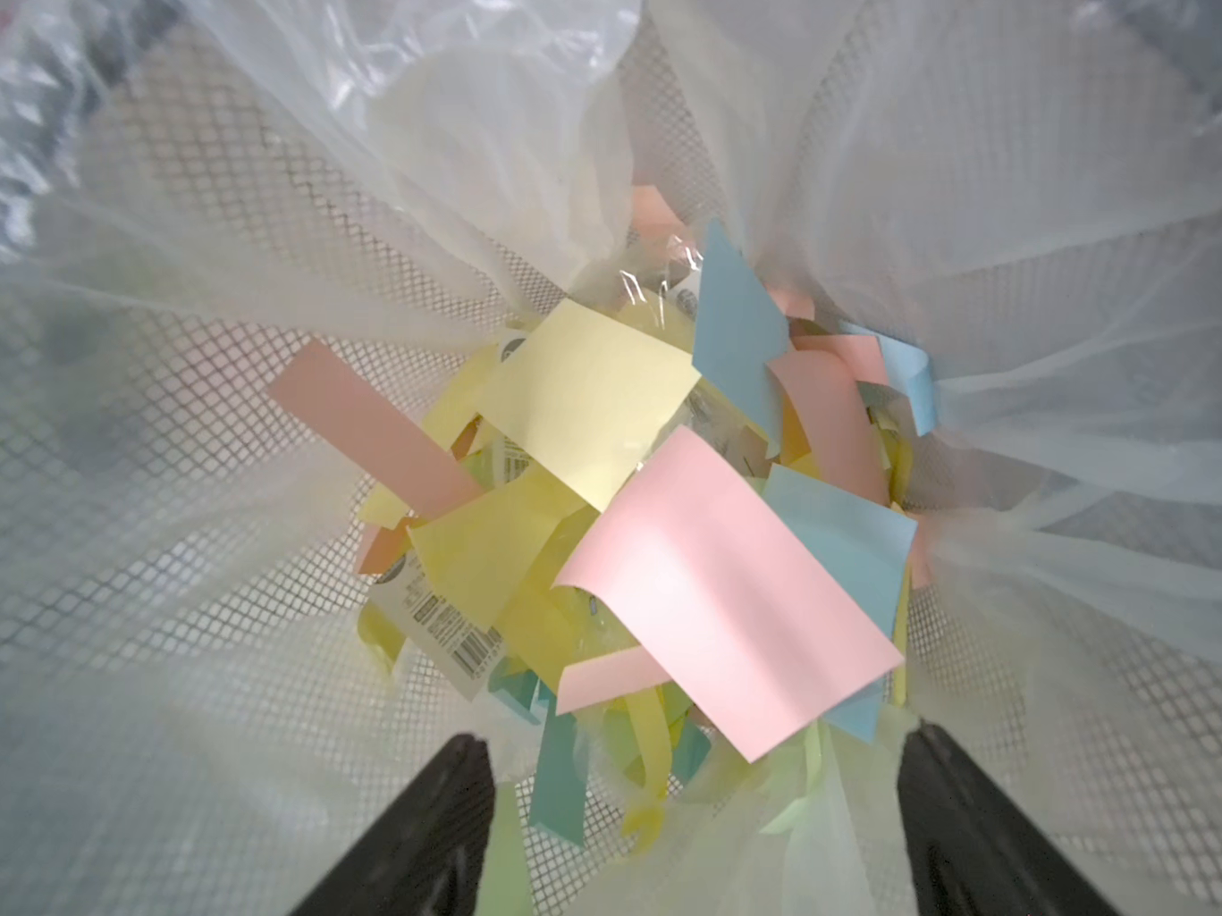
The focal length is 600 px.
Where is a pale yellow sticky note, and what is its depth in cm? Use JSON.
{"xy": [479, 544], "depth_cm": 17.7}
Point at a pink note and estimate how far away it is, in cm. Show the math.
Pixel: (318, 388)
Opposite edges: (289, 363), (455, 507)
Apparent size = sqrt((455 - 289)^2 + (507 - 363)^2) = 220 px
Physical size: about 5.7 cm
Depth = focal length * physical size / apparent size = 600 * 5.7 / 220 = 15.5 cm
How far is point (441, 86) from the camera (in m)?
0.099
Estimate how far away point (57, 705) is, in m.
0.108
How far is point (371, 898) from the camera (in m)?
0.064
